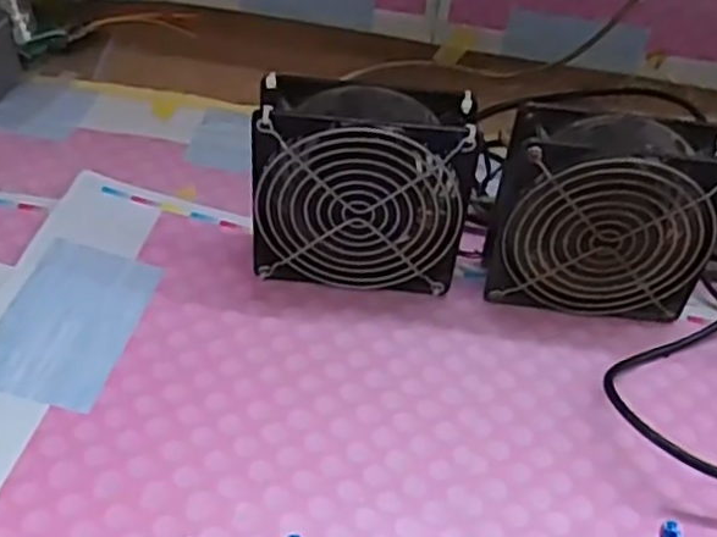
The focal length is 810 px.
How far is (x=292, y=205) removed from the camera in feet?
1.494

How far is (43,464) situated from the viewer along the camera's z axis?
0.391 m

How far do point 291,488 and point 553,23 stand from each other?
429 mm

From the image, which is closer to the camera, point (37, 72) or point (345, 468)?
point (345, 468)

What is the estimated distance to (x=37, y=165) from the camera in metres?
0.563

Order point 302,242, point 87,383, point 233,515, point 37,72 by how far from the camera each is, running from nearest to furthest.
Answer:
1. point 233,515
2. point 87,383
3. point 302,242
4. point 37,72

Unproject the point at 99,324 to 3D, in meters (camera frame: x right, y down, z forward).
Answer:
(-0.146, 0.031, 0.457)

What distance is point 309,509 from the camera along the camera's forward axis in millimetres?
387

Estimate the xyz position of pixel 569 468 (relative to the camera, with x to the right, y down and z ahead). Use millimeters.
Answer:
(108, 102, 414)

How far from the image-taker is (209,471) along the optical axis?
0.397 metres

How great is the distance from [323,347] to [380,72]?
28.8 cm

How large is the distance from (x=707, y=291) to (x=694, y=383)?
2.96 inches

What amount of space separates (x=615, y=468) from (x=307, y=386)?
6.55 inches

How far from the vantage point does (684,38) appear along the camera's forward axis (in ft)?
2.075

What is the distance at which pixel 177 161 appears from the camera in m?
0.566

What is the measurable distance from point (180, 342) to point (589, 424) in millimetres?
229

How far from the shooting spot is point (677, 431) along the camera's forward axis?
0.436 meters

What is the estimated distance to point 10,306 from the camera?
457 mm

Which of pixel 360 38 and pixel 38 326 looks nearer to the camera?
pixel 38 326

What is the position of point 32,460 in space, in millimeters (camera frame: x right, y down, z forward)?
(-158, 93, 391)

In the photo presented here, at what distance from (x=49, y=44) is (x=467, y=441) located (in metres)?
0.469

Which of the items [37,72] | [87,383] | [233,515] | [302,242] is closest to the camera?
[233,515]

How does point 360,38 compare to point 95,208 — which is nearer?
point 95,208
